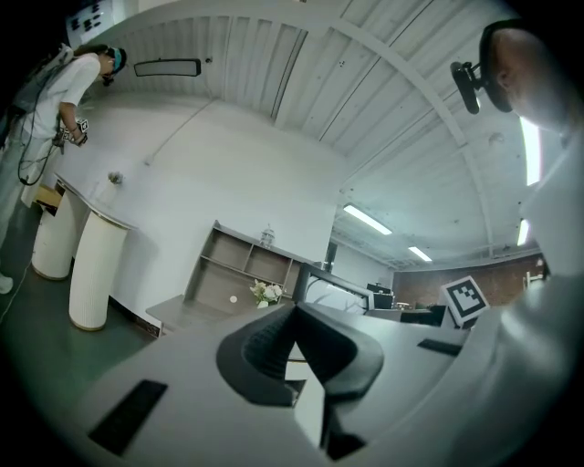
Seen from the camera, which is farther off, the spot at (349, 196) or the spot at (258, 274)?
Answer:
spot at (349, 196)
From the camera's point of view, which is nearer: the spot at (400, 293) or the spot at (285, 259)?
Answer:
spot at (285, 259)
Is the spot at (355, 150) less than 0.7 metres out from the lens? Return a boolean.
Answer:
False
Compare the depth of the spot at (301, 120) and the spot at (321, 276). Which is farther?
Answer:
spot at (301, 120)
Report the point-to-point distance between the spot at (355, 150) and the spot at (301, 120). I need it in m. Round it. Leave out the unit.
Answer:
0.8
